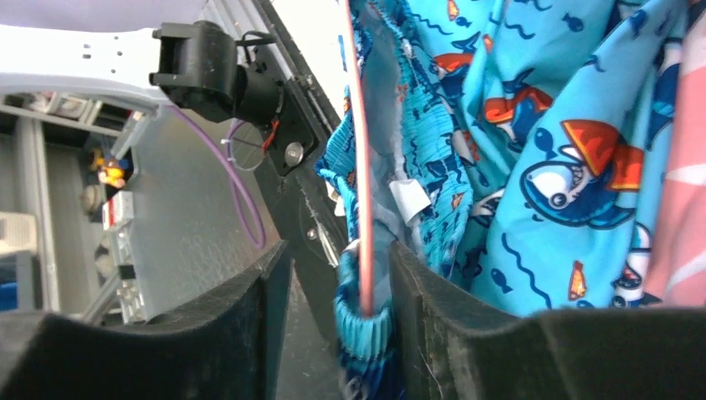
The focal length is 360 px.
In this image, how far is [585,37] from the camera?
0.713 ft

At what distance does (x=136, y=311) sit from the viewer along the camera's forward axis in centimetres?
67.1

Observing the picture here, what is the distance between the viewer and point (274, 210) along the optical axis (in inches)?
17.97

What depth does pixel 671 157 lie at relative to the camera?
198mm

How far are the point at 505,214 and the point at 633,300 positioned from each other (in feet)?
0.266

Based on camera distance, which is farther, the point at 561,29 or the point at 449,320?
the point at 561,29

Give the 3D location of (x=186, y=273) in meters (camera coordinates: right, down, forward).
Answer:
(-0.269, 0.114, 0.574)

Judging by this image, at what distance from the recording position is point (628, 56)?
0.641 feet

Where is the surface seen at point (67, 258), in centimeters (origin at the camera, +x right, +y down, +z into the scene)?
(-177.3, 34.7, 219.3)

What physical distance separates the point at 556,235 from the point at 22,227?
229.1 cm

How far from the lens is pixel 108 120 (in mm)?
2360

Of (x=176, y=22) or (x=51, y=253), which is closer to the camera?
(x=176, y=22)

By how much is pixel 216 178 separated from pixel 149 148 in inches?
10.08

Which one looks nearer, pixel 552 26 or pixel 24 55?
pixel 552 26

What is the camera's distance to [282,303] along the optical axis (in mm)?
128

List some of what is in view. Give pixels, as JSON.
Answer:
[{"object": "hanger wire", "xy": [360, 167]}, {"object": "elastic waistband", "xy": [365, 325]}]

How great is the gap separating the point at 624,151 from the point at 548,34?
0.084 m

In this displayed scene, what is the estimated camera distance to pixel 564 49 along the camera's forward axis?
0.725ft
